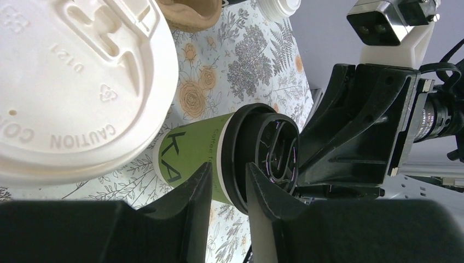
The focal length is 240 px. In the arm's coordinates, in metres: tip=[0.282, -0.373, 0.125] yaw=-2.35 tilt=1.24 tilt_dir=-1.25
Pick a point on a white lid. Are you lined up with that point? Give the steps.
White lid: pixel (89, 69)
Where the gripper would land, going straight down: (133, 163)
Gap right in the picture ≈ -0.087 m
Gap up in the picture ≈ 0.032 m
Picture right, in the arm's axes = (cos(yaw), sin(yaw)) = (cos(-2.35), sin(-2.35)) = (-0.703, -0.711)
Picture up, in the arm's axes = (-sin(yaw), cos(yaw)) = (0.711, -0.703)
Move = gap right * picture right + gap up * picture up = -0.087 * (-0.703, -0.711) + 0.032 * (0.711, -0.703) = (0.084, 0.039) m
Goal = tip + move = (0.282, -0.373) + (0.084, 0.039) = (0.366, -0.334) m
Distance to move = sqrt(0.084^2 + 0.039^2) = 0.093 m
Lined up (within 0.02 m)? 0.093 >= 0.02, so no
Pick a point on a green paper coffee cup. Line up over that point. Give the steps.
Green paper coffee cup: pixel (198, 142)
Where the gripper would land, going straight down: (133, 163)
Gap right in the picture ≈ 0.013 m
Gap up in the picture ≈ 0.017 m
Picture right, in the arm's axes = (cos(yaw), sin(yaw)) = (cos(-2.35), sin(-2.35)) = (-0.703, -0.711)
Picture up, in the arm's axes = (-sin(yaw), cos(yaw)) = (0.711, -0.703)
Move = gap right * picture right + gap up * picture up = 0.013 * (-0.703, -0.711) + 0.017 * (0.711, -0.703) = (0.003, -0.021) m
Goal = tip + move = (0.282, -0.373) + (0.003, -0.021) = (0.285, -0.394) m
Distance to move = sqrt(0.003^2 + (-0.021)^2) = 0.021 m
Already lined up (within 0.02 m)? 0.021 >= 0.02, so no
